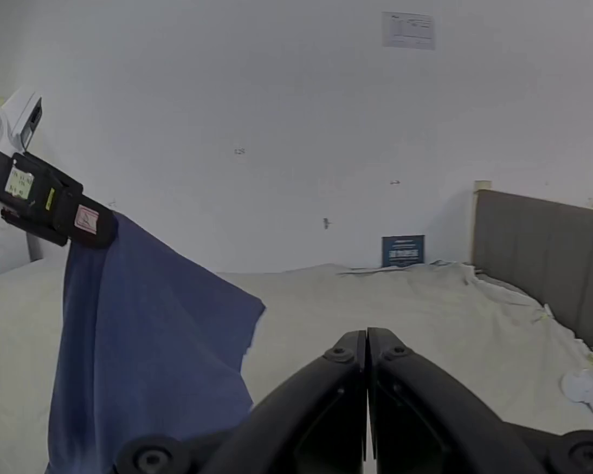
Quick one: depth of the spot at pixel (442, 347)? It's 58 cm away.
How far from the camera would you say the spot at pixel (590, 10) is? Estimated at 76 cm.
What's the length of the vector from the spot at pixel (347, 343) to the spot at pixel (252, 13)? I'd say 135 cm.
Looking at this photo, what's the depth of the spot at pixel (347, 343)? It's about 10 cm away.
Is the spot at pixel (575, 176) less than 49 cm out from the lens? no
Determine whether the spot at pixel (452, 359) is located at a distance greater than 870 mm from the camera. no
